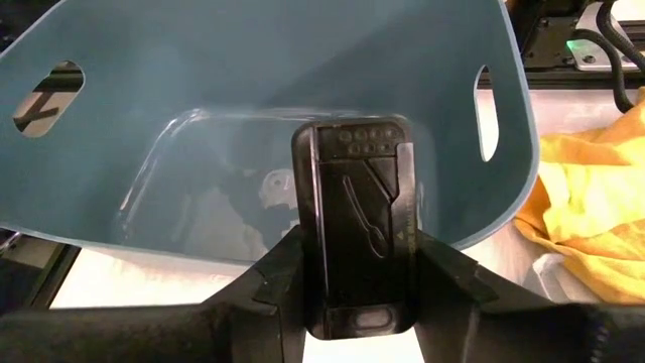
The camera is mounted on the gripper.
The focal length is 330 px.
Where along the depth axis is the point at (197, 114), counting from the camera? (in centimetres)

Somewhere near 31.6 centimetres.

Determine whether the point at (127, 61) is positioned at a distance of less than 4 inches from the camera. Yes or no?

no

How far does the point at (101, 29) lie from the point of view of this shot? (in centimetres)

Estimated at 24.6 centimetres.

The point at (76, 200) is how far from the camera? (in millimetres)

Its depth is about 232 millimetres.

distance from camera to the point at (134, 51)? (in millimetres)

267 millimetres.

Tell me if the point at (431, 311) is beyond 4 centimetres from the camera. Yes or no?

yes

